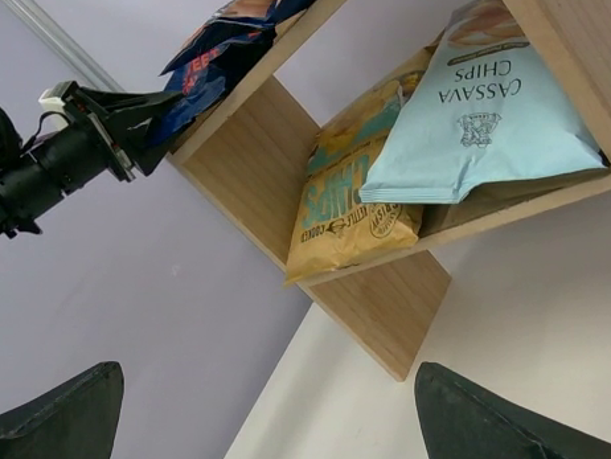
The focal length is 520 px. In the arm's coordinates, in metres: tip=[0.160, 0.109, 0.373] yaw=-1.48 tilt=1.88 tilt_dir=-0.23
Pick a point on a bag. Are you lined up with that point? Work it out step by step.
Bag: at (488, 117)
Going straight down, the gripper lands: below the image
Offset right in the image ≈ 0.155 m
Offset up in the image ≈ 0.287 m
Image right, in the arm's axes = (cos(yaw), sin(yaw)) = (cos(-1.48), sin(-1.48)) = (0.091, -0.996)
Image up, in the arm's axes = (-sin(yaw), cos(yaw)) = (0.996, 0.091)
Move = offset right × image right + offset up × image up = 0.155 × (0.091, -0.996) + 0.287 × (0.996, 0.091) = (0.300, -0.128) m
Goal = tip + move = (0.160, 0.109) + (0.300, -0.128) = (0.460, -0.019) m
Length of the move = √(0.300² + (-0.128)²) = 0.326 m
Lined up (within 0.02 m)? 0.326 ≥ 0.02, so no
